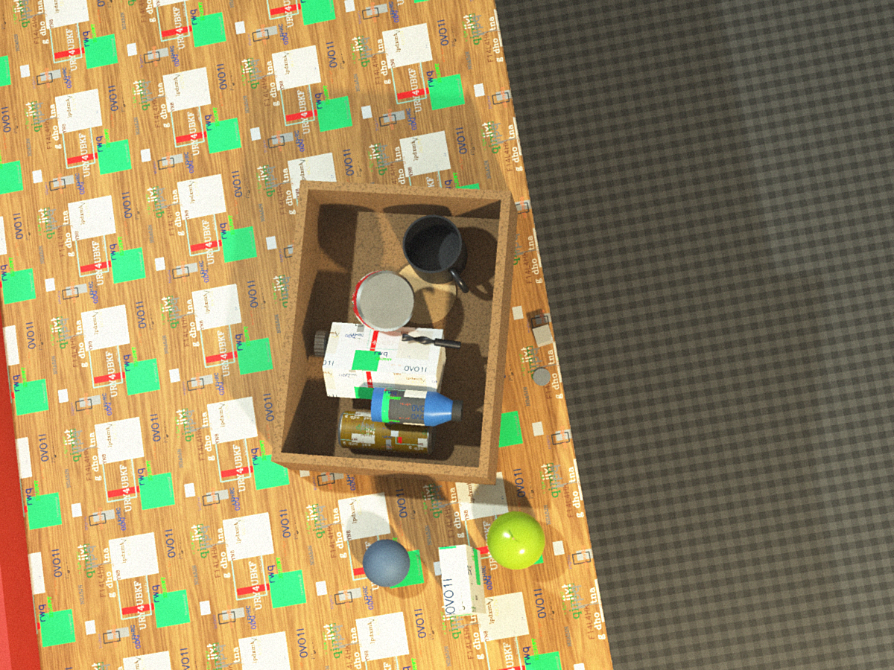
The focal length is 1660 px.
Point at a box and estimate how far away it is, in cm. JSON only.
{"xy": [462, 581], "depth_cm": 215.9}
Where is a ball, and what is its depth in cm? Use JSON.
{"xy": [386, 563], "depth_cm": 229.3}
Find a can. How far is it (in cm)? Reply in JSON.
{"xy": [384, 435], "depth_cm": 233.6}
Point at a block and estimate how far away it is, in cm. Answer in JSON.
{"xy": [543, 336], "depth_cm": 236.5}
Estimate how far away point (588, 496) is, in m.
2.96
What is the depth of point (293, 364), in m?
2.33
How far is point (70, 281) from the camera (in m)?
2.49
